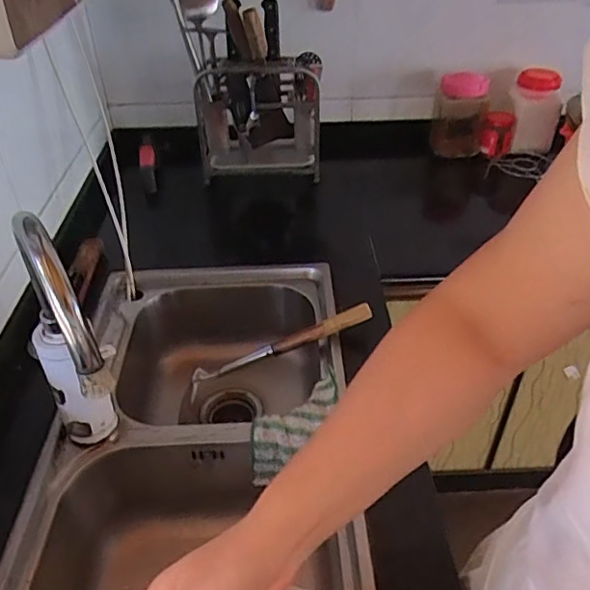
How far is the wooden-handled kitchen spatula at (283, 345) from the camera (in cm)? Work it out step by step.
Endpoints: (192, 381), (371, 309)
Actual size: about 30.4 cm
Size in the image = sqrt((371 - 192)^2 + (381 - 309)^2) = 193 px
Focal length: about 550 px
Depth = focal length * actual size / size in the image = 550 * 30.4 / 193 = 86.6 cm
